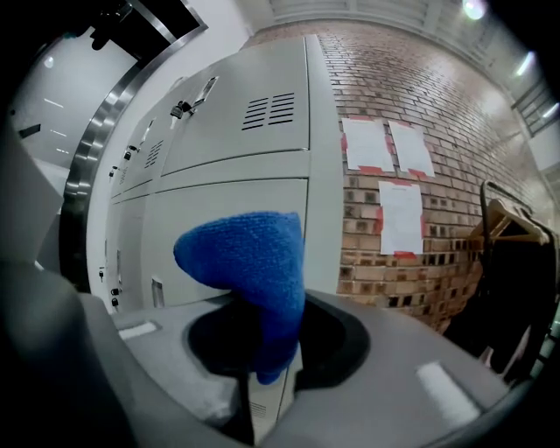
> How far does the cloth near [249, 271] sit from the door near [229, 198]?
~10.0 centimetres.
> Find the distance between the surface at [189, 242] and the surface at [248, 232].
~4.5 centimetres.
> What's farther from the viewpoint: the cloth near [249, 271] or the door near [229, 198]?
The door.
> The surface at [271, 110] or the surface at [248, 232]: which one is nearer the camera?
The surface at [248, 232].
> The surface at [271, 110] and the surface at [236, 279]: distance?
~19.3 centimetres.
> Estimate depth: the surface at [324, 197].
~11.3 centimetres.
